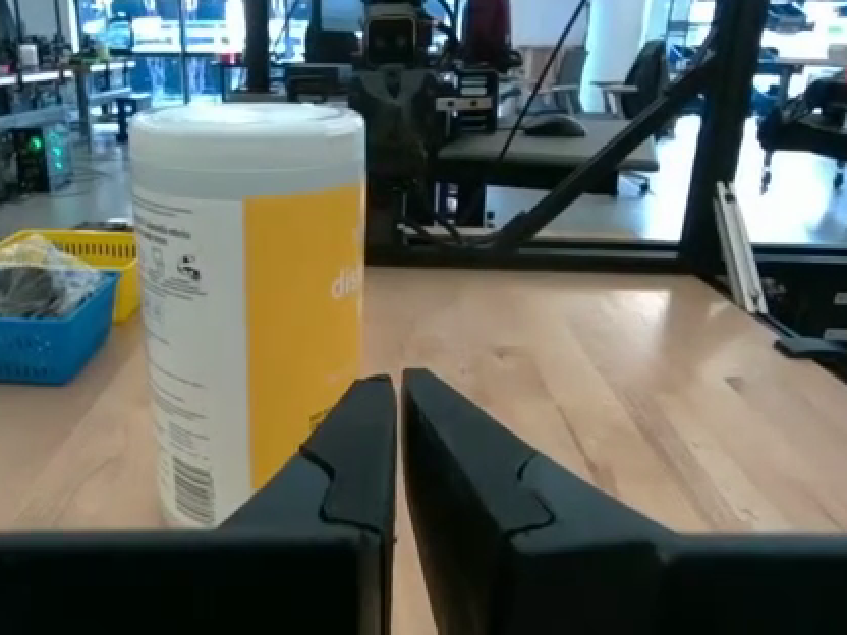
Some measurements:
[request] End effector frame, image vertical: up or down toward the white lid? Reply in plain English.
[reply] Should be up.
[request] What's the fingertip-to-target distance if the target is the yellow wipes canister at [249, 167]? Reply in plain English.
[reply] 16.5 cm in a straight line.
[request] tcp to the white lid along the approach axis, how far
Reply in plain English.
[reply] About 16.3 cm along the axis.
[request] Relative to my fingertips, how far to the side is the white lid? Reply in plain English.
[reply] Probably 5.9 cm to the left.
